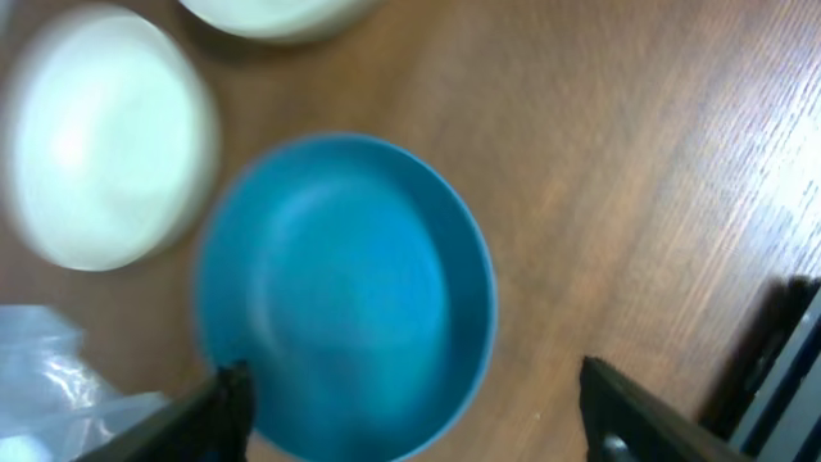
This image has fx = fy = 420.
Since the blue bowl at (347, 288) won't move, the white bowl at (109, 121) must go to the right in the image to meet it.
Toward the white bowl at (109, 121), the blue bowl at (347, 288) must move in the image in this vertical direction: up.
